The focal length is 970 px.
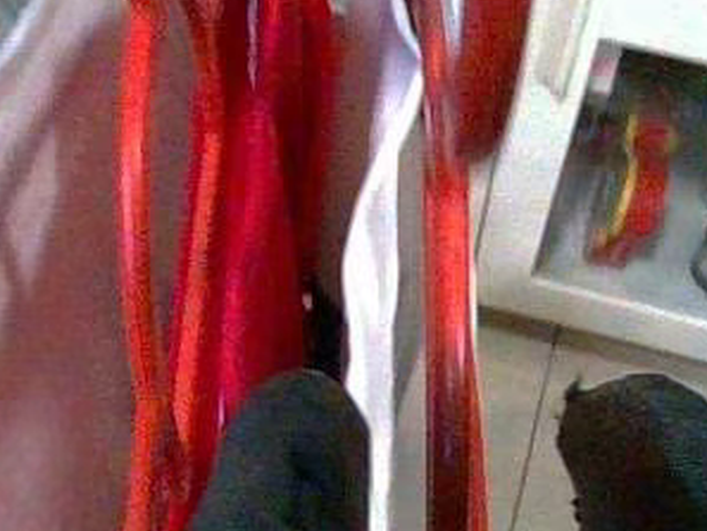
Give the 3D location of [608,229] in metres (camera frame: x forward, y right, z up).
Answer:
(0.947, 0.251, 0.035)

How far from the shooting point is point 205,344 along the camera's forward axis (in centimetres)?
14.3

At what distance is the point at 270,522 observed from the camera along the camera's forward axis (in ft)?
0.239

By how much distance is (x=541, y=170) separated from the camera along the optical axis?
2.801 ft

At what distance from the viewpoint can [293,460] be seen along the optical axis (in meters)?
0.082

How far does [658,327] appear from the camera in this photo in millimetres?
994

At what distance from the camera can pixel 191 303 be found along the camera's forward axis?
146 mm

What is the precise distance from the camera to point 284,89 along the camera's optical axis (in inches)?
6.63

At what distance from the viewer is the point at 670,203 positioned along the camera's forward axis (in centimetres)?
93.9

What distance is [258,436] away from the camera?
0.086 m

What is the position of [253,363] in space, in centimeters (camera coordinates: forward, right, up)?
(15.6, -1.6, -1.6)
